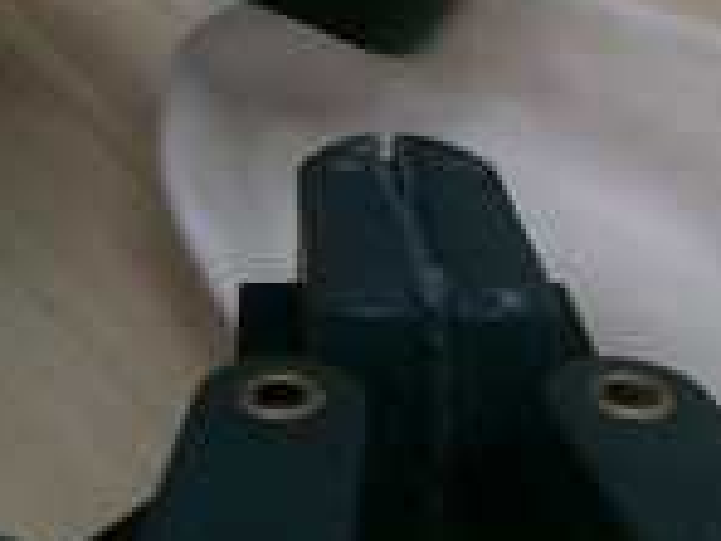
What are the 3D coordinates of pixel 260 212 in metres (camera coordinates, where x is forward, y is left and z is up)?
(0.142, 0.014, 0.008)

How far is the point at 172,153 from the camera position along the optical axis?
144 millimetres

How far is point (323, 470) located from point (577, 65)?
8.7cm

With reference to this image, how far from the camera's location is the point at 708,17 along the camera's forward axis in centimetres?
15.1

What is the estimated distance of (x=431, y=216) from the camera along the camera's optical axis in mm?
108

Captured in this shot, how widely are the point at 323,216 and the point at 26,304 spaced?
5.5 centimetres

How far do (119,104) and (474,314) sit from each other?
0.08 meters

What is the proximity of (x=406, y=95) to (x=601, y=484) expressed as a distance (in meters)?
0.08

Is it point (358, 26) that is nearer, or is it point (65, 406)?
point (358, 26)

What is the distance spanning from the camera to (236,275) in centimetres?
13.7

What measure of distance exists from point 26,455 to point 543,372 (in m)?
0.07

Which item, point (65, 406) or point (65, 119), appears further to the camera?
point (65, 119)

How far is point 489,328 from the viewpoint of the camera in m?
0.09

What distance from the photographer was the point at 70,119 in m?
0.16

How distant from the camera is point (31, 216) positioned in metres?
0.15

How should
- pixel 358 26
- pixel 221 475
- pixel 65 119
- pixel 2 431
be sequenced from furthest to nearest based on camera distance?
1. pixel 65 119
2. pixel 2 431
3. pixel 358 26
4. pixel 221 475

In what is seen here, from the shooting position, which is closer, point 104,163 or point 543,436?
point 543,436

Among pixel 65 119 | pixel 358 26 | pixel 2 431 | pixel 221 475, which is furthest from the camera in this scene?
pixel 65 119

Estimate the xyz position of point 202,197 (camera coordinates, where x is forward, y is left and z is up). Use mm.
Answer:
(142, 22, 10)

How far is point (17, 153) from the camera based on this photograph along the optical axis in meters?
0.15

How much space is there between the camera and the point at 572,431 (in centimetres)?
8.3

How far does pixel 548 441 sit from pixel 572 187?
0.200 feet

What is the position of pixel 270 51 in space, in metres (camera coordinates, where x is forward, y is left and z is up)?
(0.148, 0.013, 0.031)
